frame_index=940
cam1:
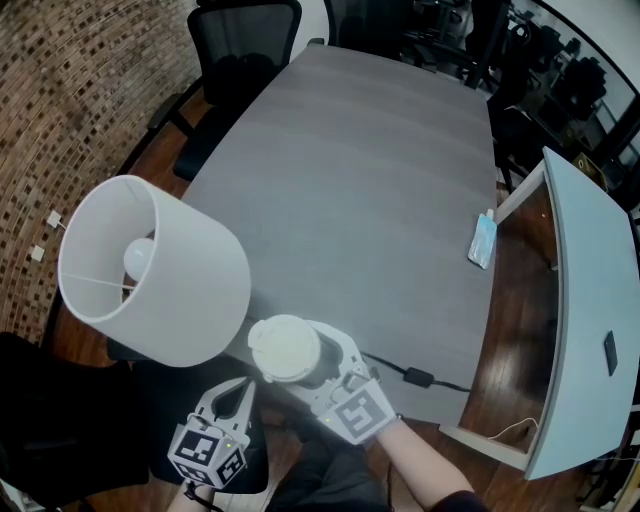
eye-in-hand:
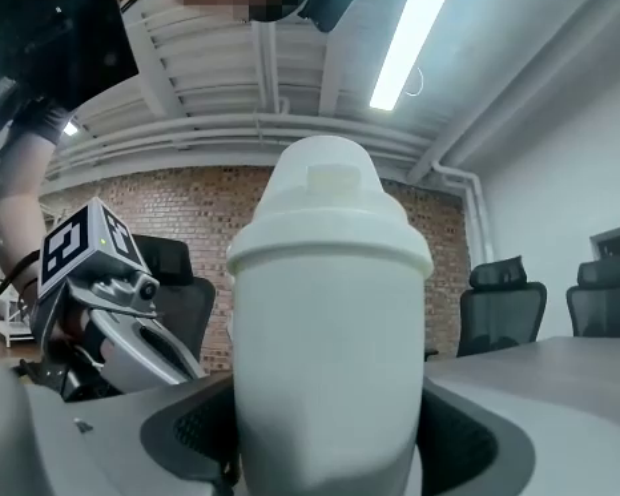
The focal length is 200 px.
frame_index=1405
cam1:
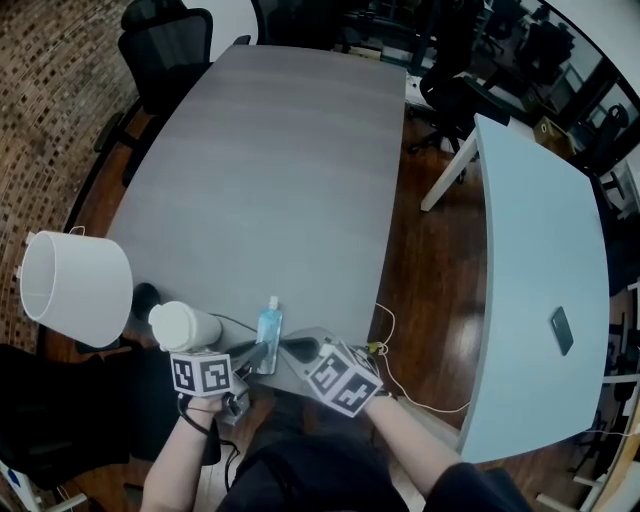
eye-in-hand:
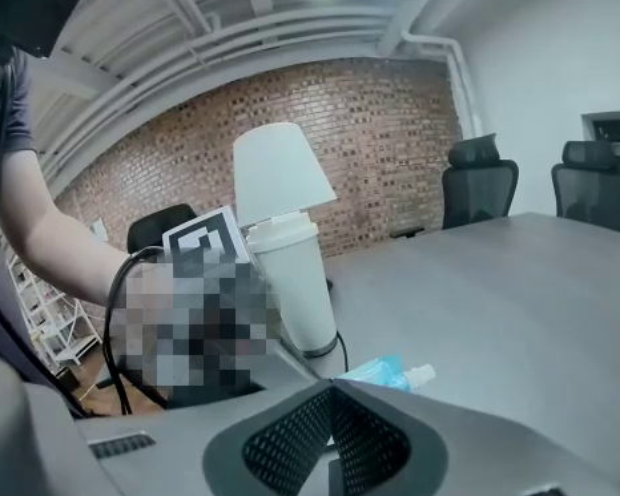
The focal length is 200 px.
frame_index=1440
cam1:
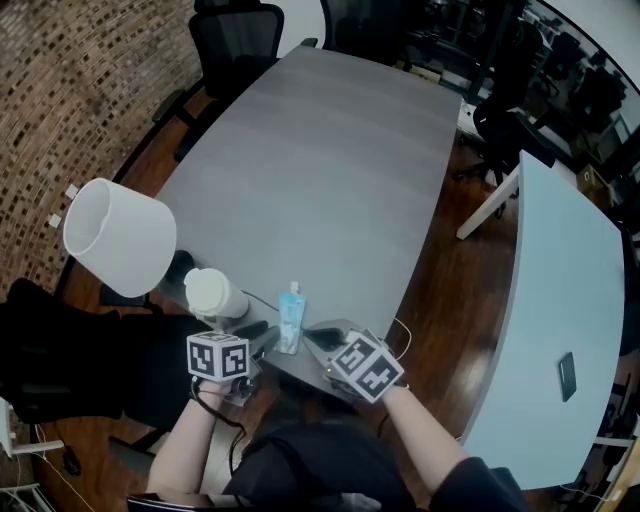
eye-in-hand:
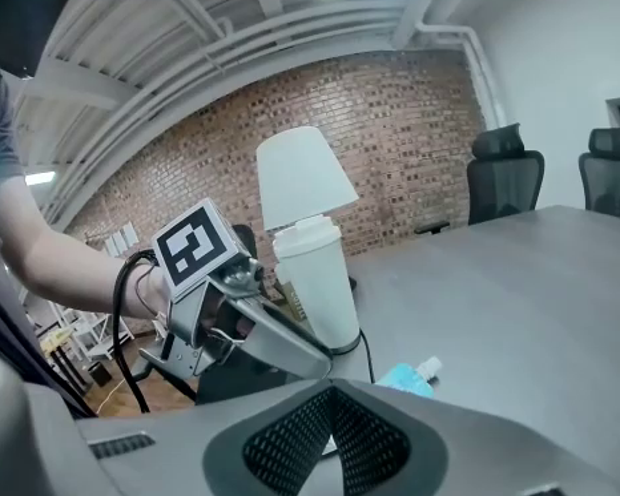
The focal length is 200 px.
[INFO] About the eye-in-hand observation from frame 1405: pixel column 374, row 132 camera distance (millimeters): 1810
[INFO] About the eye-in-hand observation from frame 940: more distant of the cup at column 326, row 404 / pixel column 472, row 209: pixel column 472, row 209
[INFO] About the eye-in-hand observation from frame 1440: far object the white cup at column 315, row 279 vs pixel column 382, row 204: pixel column 382, row 204
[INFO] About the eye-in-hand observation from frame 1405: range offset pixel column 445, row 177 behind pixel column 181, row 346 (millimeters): 967
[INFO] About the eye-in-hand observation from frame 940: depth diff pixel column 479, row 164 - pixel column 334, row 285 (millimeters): 1798
